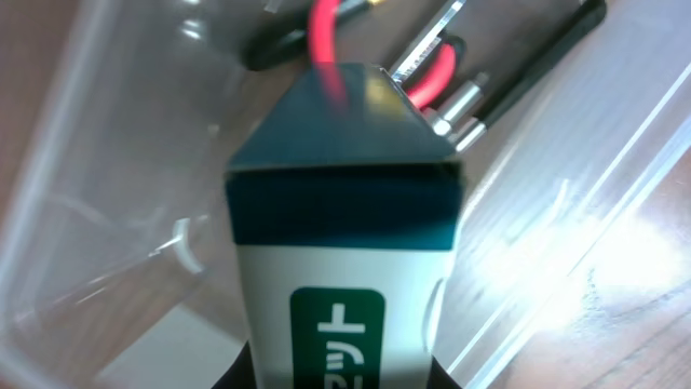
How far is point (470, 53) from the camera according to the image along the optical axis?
0.635ft

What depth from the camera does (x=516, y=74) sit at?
0.192 m

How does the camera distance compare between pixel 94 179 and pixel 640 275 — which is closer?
pixel 640 275

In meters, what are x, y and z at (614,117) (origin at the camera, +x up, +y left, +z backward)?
(0.043, -0.148, -0.191)

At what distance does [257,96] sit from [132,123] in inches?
3.37

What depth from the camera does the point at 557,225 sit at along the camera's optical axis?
0.676 feet

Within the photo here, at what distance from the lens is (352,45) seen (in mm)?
199

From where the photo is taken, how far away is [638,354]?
0.216m

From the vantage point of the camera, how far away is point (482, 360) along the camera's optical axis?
228 mm

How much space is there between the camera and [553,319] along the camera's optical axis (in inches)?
8.56

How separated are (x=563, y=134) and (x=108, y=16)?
27.8 cm

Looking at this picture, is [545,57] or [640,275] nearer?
[545,57]

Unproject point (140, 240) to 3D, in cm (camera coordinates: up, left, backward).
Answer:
(-3.1, 14.1, -23.8)

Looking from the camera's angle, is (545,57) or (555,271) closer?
(545,57)

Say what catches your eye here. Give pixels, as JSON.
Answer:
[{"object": "blue-and-white cardboard box", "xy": [343, 270]}]

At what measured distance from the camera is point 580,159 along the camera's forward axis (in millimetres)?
198

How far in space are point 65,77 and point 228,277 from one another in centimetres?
16.5

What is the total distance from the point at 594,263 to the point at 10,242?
39.3 centimetres
